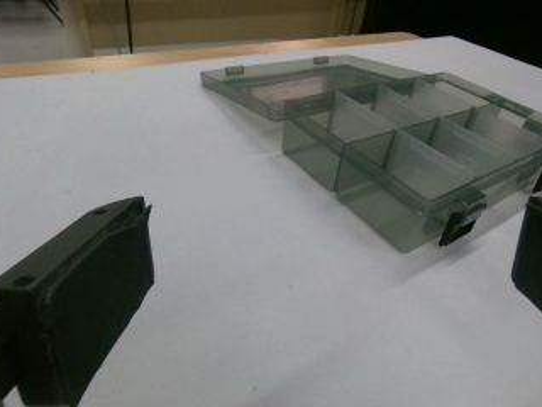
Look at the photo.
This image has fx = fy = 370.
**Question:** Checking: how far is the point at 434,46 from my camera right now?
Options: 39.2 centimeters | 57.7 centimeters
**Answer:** 57.7 centimeters

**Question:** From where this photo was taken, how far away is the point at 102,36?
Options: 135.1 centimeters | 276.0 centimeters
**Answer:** 135.1 centimeters

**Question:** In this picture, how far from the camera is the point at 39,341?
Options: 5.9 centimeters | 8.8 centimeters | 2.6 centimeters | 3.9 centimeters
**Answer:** 5.9 centimeters

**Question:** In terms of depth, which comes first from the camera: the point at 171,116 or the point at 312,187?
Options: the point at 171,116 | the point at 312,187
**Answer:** the point at 312,187

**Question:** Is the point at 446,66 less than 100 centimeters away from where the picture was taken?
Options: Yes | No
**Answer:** Yes

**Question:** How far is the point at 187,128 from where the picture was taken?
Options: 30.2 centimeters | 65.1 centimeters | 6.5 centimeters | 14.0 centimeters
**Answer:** 30.2 centimeters

